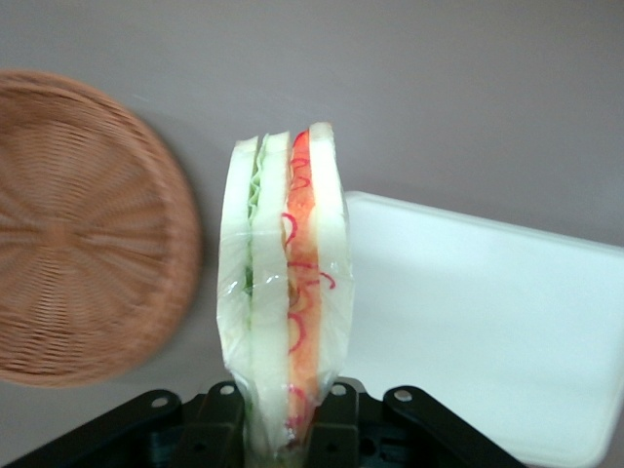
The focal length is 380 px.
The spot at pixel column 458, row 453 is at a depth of three inches.
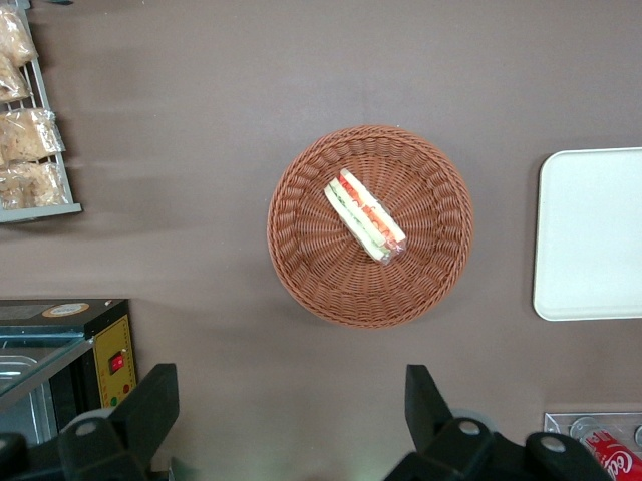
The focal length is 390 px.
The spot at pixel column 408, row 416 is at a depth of six inches.
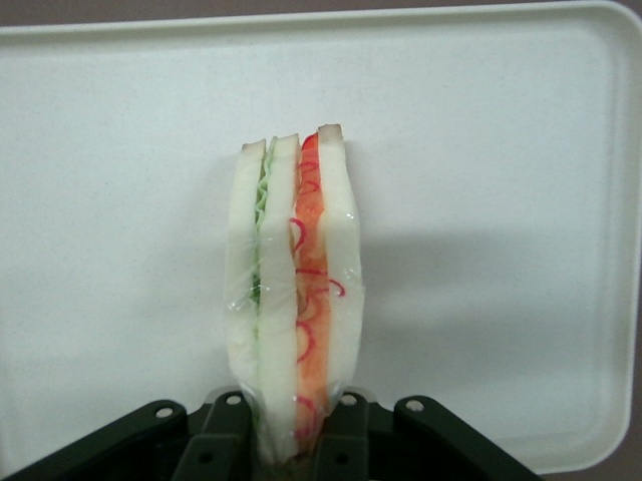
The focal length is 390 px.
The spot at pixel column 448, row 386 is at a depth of nine inches.
